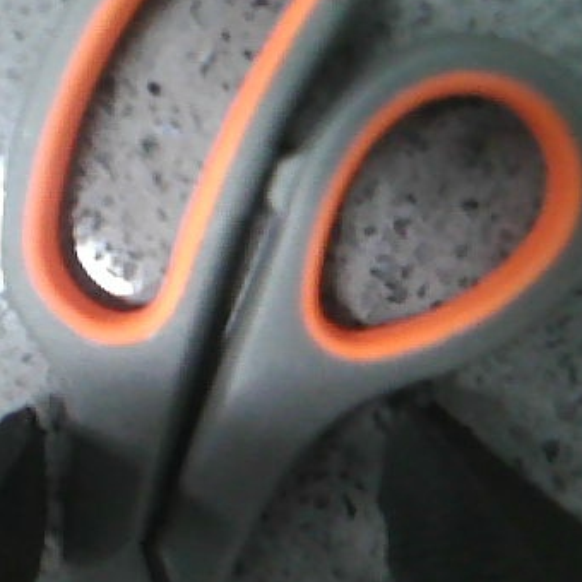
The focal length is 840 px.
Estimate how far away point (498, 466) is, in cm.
9.4
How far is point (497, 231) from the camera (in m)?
0.120
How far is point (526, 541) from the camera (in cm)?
7.8
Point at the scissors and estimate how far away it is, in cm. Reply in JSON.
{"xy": [201, 389], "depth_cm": 11.7}
